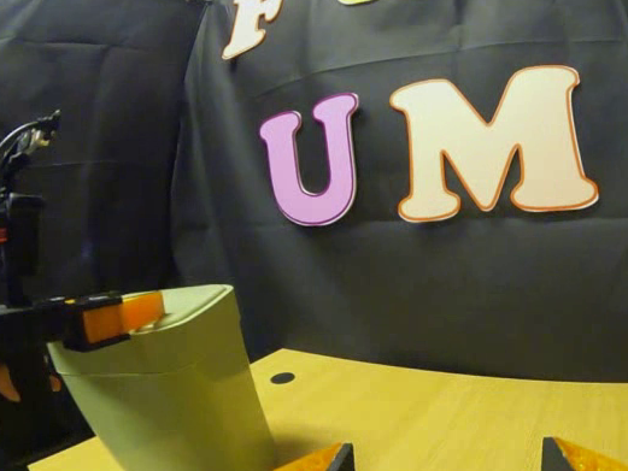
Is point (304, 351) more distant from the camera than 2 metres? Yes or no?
No.
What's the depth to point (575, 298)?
Maybe 52.8 centimetres.
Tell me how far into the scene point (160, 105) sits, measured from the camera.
I'd say 109.2 centimetres.
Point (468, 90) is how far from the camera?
About 63.4 centimetres.
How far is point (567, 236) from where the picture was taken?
Approximately 53.4 centimetres.
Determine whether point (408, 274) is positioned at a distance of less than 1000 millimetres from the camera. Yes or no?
Yes.
